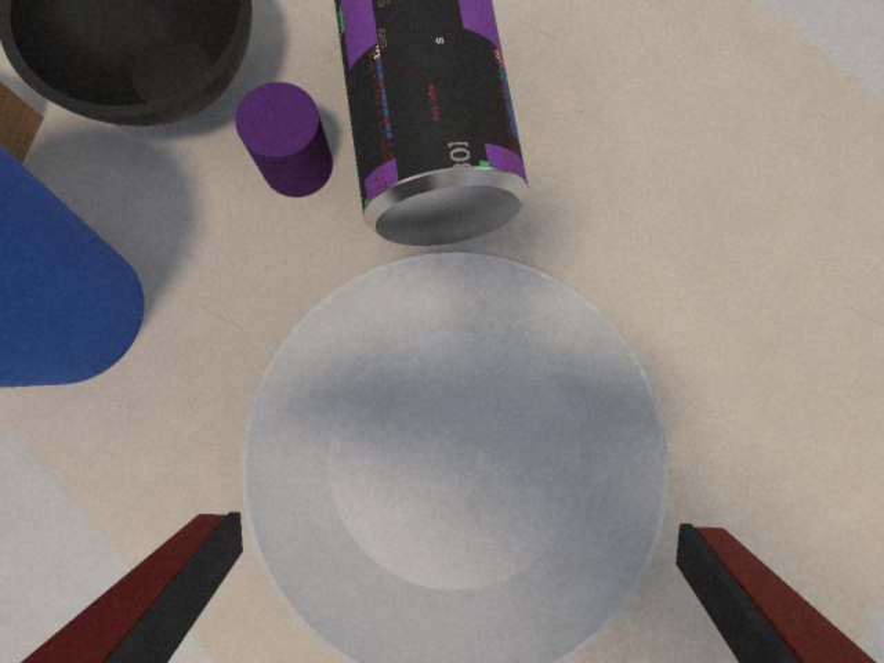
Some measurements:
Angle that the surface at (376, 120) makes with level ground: 44 deg
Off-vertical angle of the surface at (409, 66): 75 deg
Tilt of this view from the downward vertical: 11 deg
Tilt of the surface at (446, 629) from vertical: 59 deg
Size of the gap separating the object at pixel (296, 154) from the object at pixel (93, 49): 10 millimeters
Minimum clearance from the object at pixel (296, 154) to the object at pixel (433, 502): 52 millimeters
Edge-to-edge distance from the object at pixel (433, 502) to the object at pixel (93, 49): 92 millimeters
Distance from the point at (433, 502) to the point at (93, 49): 250 millimeters
